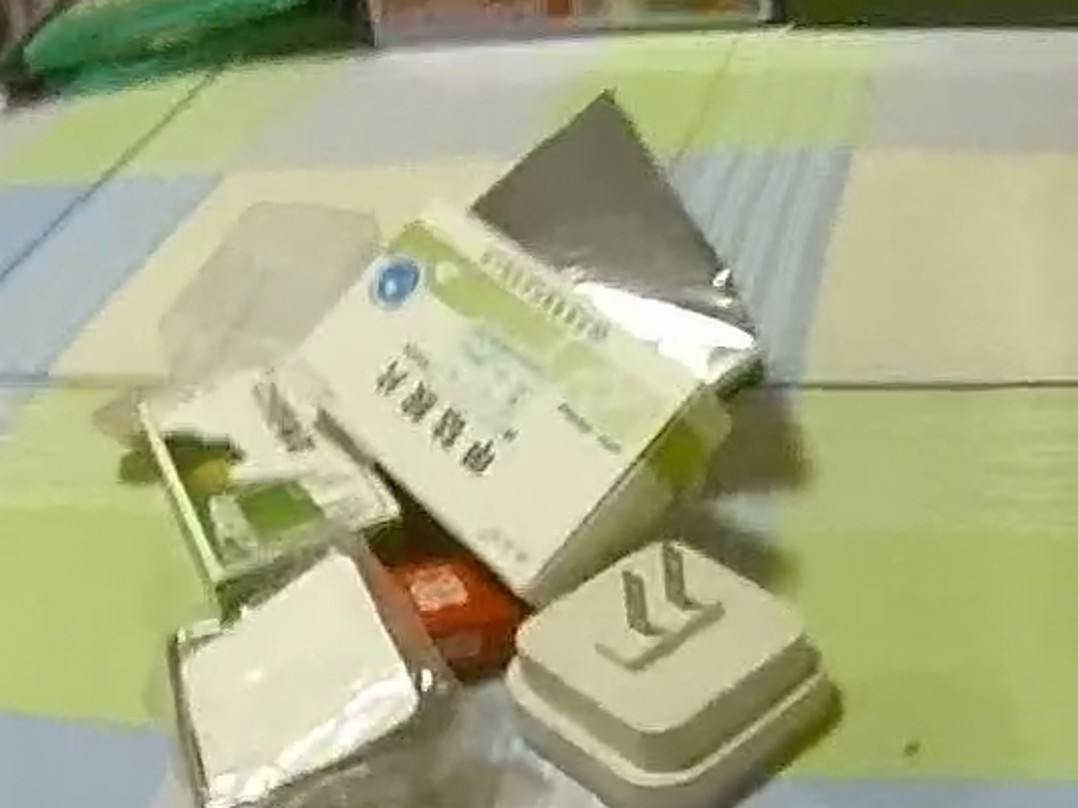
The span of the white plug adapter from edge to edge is 6.6 cm.
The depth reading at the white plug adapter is 35.5 cm.
